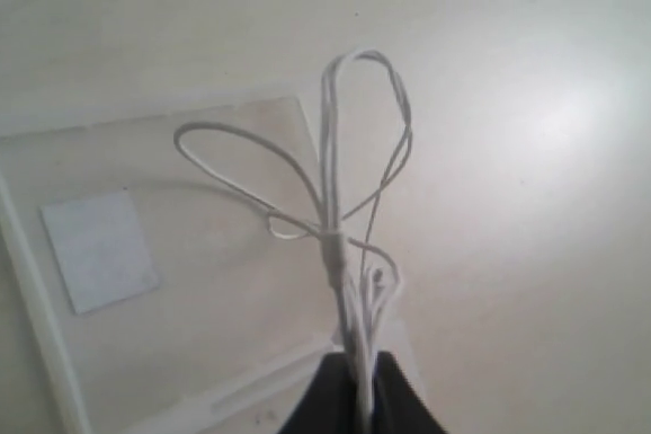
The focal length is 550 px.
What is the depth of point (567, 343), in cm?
29.1
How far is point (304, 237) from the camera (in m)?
0.20
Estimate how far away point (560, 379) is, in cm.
28.3
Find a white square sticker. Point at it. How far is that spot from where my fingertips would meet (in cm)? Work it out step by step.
Where the fingertips would meet: at (359, 393), depth ≈ 12.0 cm
White square sticker: at (99, 248), depth ≈ 16.3 cm
Forward = object depth − fingertip depth = 16.3 − 12.0 = 4.3 cm
Right of the fingertips ≈ -7.5 cm
Down from the fingertips ≈ -3.1 cm
Total distance = √(forward² + right² + down²) = √(4.3² + (-7.5)² + (-3.1)²) = 9.2 cm
